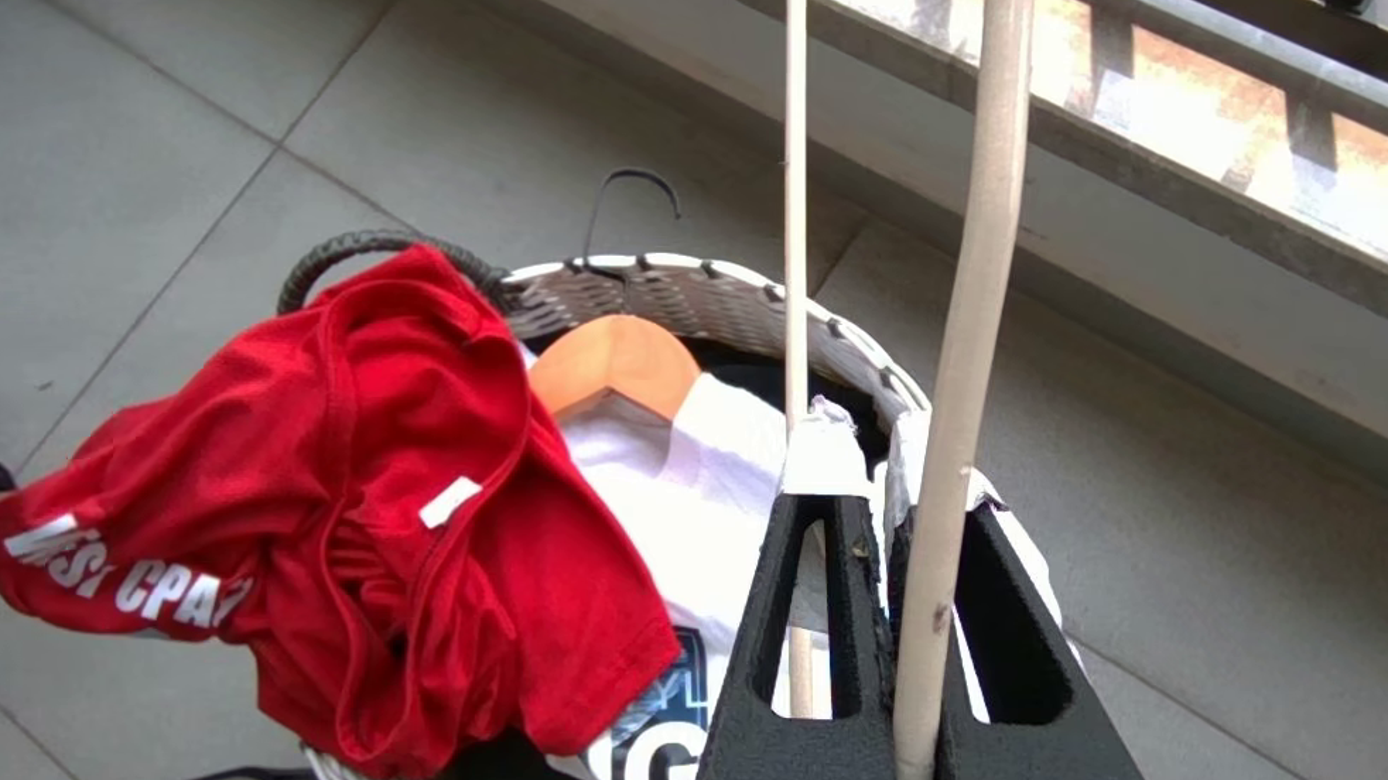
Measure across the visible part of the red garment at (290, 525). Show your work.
Real size ~ 21.4 cm
Opposite edges: (201, 370), (433, 772)
Apparent size = sqrt((433 - 201)**2 + (772 - 370)**2) = 464 px
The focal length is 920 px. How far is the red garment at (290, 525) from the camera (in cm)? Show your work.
Depth = focal length * real size / apparent size = 920 * 21.4 / 464 = 42.4 cm
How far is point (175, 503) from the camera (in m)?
0.412
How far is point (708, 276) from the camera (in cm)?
48.9
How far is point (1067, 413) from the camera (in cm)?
77.9
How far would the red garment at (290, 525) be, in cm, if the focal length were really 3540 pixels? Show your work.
Depth = focal length * real size / apparent size = 3540 * 21.4 / 464 = 163.3 cm
